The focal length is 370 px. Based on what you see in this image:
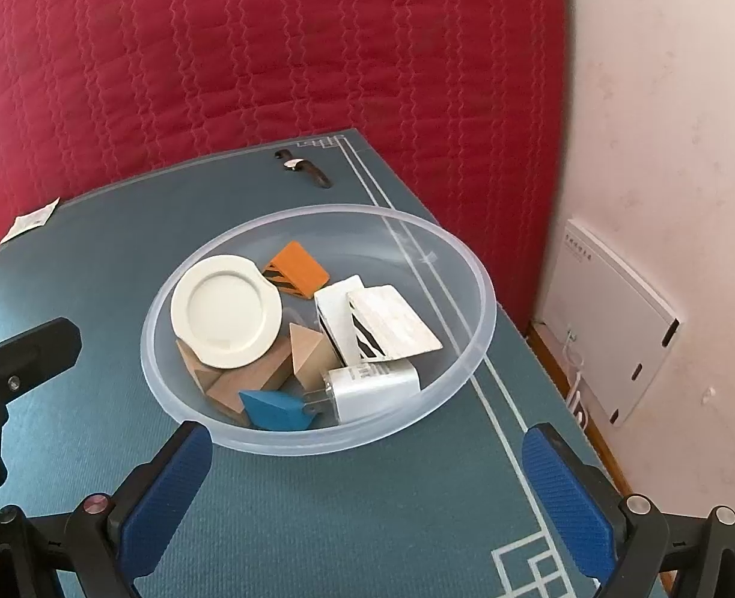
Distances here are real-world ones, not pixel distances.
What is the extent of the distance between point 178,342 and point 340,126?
0.57 metres

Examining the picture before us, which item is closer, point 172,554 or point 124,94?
point 172,554

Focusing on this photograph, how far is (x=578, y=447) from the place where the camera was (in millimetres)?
170

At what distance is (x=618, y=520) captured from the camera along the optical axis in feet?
0.18

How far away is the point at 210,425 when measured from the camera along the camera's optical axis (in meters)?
0.15

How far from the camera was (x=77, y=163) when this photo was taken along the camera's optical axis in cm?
54.6

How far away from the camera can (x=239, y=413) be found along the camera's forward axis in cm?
18.2

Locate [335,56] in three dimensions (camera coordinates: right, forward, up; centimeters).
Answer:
(-5.7, 57.1, 44.3)

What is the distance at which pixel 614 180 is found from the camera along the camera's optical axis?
0.64m

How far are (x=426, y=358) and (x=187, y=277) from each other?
15.6cm

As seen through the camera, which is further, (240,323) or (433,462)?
(240,323)

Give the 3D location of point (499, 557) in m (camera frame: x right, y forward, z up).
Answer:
(0.061, 0.131, -0.117)

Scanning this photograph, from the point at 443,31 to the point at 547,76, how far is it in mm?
265

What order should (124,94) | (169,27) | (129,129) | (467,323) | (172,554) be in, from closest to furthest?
(172,554) < (467,323) < (169,27) < (124,94) < (129,129)

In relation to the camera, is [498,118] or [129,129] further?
[498,118]

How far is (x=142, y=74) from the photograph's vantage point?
500 millimetres

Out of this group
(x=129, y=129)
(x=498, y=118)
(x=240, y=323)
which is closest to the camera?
(x=240, y=323)

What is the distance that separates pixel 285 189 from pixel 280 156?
13.9cm

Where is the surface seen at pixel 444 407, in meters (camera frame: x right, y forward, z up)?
(0.043, 0.200, -0.061)

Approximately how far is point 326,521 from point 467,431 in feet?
0.29

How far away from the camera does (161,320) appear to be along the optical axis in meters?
0.22

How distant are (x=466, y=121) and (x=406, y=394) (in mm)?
679

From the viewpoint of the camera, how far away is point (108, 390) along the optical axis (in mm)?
214
